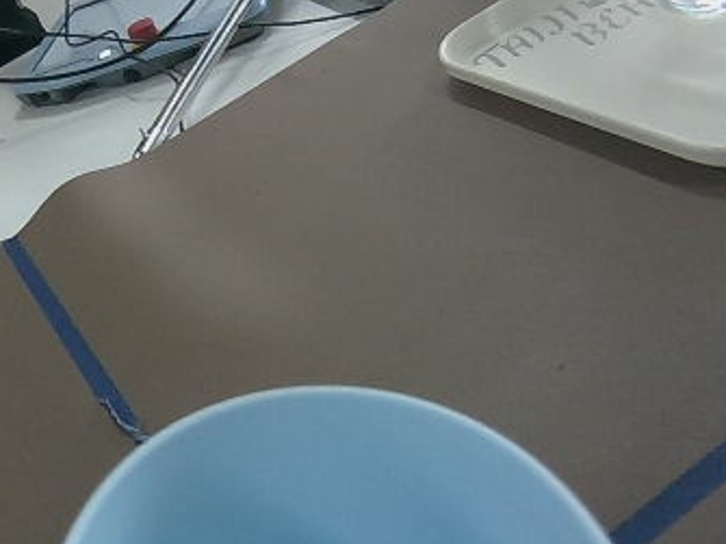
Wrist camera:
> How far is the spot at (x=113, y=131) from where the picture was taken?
Approximately 0.913m
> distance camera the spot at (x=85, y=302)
Approximately 0.496m
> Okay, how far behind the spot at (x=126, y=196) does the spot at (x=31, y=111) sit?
Approximately 0.461m
